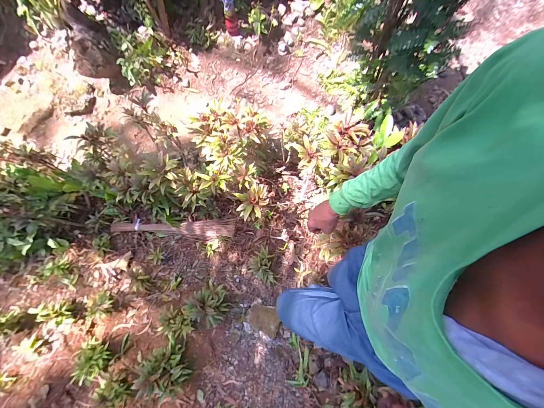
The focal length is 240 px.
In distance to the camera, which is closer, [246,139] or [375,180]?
[375,180]

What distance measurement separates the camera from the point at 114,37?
5.244 feet

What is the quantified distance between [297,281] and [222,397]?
0.683 metres

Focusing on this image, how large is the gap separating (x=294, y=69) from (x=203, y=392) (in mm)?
2373

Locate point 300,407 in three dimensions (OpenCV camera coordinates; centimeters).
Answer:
(14.0, 101.1, 117.9)

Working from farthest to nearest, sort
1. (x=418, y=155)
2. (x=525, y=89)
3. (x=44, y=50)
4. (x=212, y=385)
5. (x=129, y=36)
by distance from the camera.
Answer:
(x=44, y=50), (x=129, y=36), (x=212, y=385), (x=418, y=155), (x=525, y=89)

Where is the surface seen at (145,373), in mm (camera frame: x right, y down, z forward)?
(-557, 744, 1044)

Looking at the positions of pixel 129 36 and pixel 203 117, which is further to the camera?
pixel 129 36

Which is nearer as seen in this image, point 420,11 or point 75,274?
point 420,11

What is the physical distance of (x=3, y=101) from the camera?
1846mm

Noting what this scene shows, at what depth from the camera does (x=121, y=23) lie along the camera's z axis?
1.601 metres

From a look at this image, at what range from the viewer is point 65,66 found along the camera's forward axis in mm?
1879

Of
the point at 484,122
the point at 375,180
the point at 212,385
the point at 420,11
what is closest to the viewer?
the point at 484,122

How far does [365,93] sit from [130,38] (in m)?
1.573

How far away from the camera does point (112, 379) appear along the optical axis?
45.36 inches

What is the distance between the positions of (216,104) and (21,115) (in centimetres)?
183.5

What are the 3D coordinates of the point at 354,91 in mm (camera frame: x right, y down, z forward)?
(455, -620, 1303)

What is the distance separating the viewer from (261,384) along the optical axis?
1207 mm

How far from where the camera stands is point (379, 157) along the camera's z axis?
3.251ft

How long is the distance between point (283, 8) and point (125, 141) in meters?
1.715

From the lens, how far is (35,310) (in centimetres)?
125.5

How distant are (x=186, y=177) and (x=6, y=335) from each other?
134.3cm

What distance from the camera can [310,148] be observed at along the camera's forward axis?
0.960 meters
